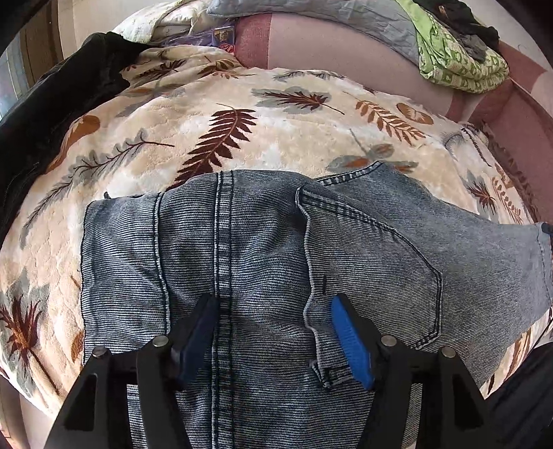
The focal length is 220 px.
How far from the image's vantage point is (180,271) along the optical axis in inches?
4.10

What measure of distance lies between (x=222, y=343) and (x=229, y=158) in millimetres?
176

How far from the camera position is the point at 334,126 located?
28.5 centimetres

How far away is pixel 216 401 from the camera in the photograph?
0.247 feet

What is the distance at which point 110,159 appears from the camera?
192 millimetres

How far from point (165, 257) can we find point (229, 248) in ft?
0.115

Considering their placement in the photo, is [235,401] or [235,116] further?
[235,116]

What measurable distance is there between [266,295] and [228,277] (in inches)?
0.86

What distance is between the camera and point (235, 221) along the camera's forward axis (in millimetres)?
118

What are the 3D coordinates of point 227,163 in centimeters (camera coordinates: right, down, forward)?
(-4.9, -6.2, 21.1)

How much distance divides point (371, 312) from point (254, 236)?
80mm

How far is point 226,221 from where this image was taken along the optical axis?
0.385 ft

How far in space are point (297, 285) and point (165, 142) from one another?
21.0cm

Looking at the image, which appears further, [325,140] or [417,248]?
[325,140]

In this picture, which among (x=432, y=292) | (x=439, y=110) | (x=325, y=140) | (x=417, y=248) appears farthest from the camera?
(x=439, y=110)

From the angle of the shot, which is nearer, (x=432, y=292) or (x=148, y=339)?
(x=148, y=339)

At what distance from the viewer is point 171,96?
261mm

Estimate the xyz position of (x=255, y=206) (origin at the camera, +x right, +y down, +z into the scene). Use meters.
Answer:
(-0.012, -0.010, 0.124)

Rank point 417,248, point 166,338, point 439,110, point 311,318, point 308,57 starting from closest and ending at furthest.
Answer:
point 166,338, point 311,318, point 417,248, point 308,57, point 439,110

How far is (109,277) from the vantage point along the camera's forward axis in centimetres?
9.5

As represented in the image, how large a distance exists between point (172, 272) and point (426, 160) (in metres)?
0.359

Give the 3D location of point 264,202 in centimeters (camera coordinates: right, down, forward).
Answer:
(-0.7, -1.3, 12.7)

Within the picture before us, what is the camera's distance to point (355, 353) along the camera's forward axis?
69 mm
